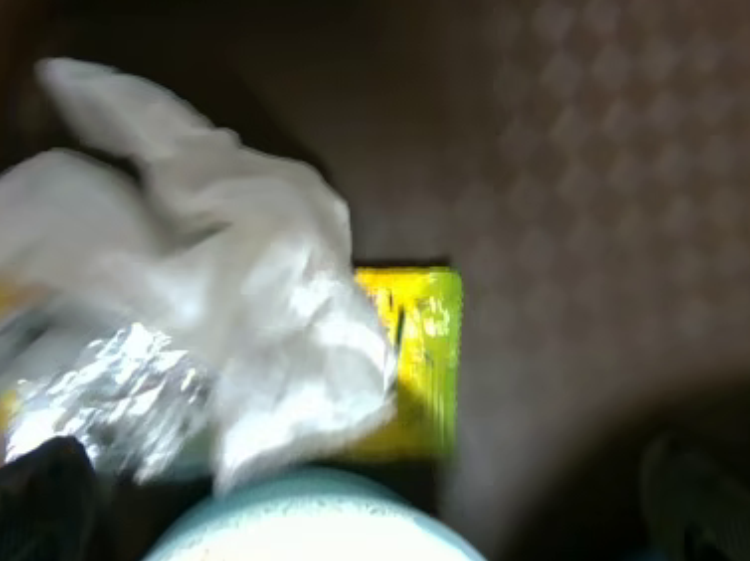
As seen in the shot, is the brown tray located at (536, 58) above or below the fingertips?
In the shot, the brown tray located at (536, 58) is above the fingertips.

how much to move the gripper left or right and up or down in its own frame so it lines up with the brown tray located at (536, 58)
You'd move 0.053 m right and 0.033 m up.

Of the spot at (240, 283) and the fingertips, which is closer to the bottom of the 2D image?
The fingertips are closer to the bottom edge than the spot at (240, 283).

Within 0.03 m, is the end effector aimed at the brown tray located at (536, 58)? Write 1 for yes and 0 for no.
0

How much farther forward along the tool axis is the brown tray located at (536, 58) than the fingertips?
Around 0.140 m to go.

